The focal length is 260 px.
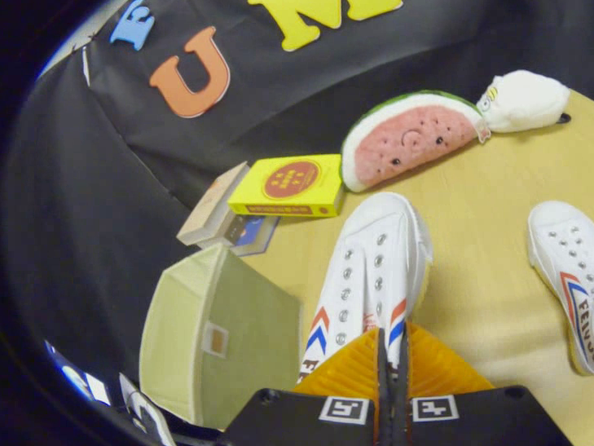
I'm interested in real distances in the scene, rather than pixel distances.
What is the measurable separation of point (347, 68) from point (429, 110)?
33.1cm

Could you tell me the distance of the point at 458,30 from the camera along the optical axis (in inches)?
15.33

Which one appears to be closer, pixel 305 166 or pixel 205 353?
pixel 205 353

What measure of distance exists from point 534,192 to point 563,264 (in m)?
0.179

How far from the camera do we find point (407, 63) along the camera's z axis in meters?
0.512

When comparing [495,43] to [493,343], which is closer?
[493,343]

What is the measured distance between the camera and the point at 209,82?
692 millimetres

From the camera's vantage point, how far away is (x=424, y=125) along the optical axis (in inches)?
15.16

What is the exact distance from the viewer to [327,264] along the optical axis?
1.438 ft

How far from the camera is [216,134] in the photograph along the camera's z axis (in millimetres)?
810

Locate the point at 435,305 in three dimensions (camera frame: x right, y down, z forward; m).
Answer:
(0.154, 0.114, 0.262)

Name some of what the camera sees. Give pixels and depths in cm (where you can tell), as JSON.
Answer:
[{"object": "pale green fabric storage box", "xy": [215, 334], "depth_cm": 24.5}, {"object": "watermelon-slice plush", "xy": [409, 137], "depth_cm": 40.2}, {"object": "white canvas shoe", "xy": [371, 277]}, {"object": "yellow book", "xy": [290, 185], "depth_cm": 56.1}, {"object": "white plush toy", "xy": [525, 102], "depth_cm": 27.3}, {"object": "tabletop", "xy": [500, 245], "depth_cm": 25.3}]

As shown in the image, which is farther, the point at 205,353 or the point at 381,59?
the point at 381,59

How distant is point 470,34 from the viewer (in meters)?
0.384

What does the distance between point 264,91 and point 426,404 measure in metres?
0.810

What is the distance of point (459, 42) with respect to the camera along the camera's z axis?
41.5 cm

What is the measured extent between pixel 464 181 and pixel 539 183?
0.435ft

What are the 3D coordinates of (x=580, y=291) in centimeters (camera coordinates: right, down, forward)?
(22.9, 7.5, 11.5)
